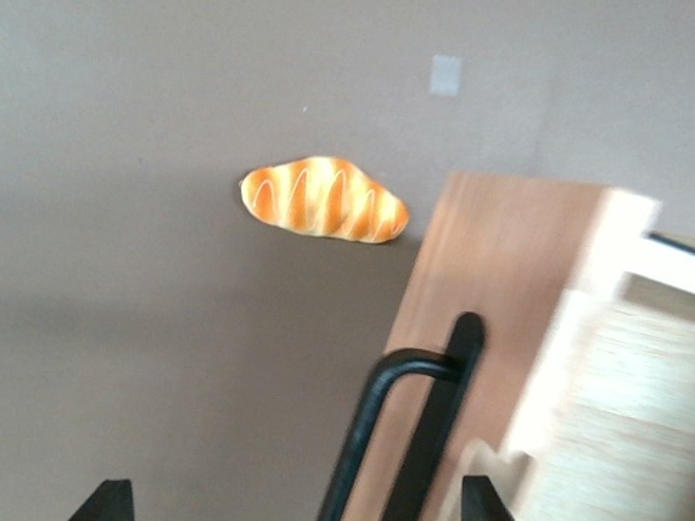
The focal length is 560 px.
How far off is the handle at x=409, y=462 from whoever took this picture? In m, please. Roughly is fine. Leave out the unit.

0.22

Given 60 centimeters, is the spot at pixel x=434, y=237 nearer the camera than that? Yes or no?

Yes.

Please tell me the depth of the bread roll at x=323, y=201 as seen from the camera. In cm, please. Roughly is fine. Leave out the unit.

43

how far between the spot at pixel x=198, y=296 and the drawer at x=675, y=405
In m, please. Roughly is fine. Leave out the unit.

0.34

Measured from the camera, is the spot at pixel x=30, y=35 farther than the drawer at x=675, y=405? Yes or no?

Yes.

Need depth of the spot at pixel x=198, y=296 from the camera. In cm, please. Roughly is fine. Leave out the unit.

46

